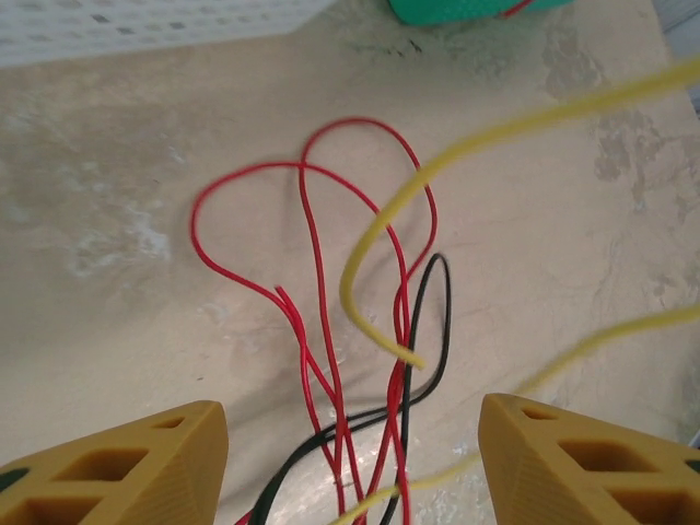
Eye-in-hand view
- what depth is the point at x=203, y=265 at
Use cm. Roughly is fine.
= 20
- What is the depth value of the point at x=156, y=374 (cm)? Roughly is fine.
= 19
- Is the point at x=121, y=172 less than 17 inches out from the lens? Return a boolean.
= true
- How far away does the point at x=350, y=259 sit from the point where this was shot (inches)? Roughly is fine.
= 9
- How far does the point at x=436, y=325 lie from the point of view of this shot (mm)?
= 260
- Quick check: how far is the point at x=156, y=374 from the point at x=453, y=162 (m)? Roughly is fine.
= 0.22
